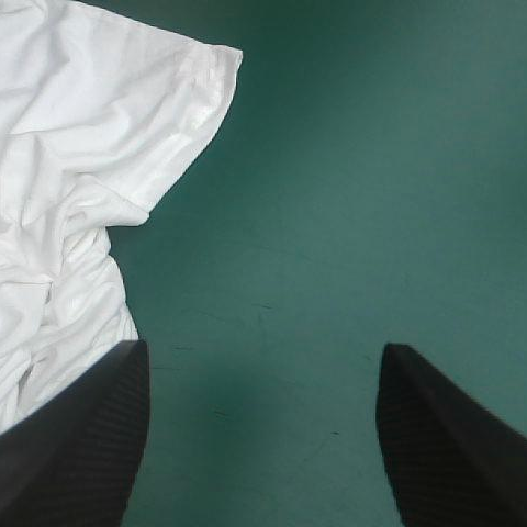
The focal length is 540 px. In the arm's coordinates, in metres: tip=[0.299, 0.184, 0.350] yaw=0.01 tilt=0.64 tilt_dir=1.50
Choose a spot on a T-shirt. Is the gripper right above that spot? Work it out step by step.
T-shirt: pixel (19, 220)
Where the gripper would land: (234, 387)
Offset right in the image: about -0.146 m
Offset up in the image: about 0.104 m
Image right, in the arm's axes = (cos(yaw), sin(yaw)) = (cos(0.01), sin(0.01)) = (1.000, 0.010)
Image up, in the arm's axes = (-sin(yaw), cos(yaw)) = (-0.010, 1.000)
Move = offset right * image right + offset up * image up = -0.146 * (1.000, 0.010) + 0.104 * (-0.010, 1.000) = (-0.147, 0.103) m
New position = tip + move = (0.299, 0.184) + (-0.147, 0.103) = (0.152, 0.287) m
Distance to move = sqrt((-0.147)^2 + 0.103^2) = 0.179 m
Lined up (within 0.02 m)? 0.179 >= 0.02, so no
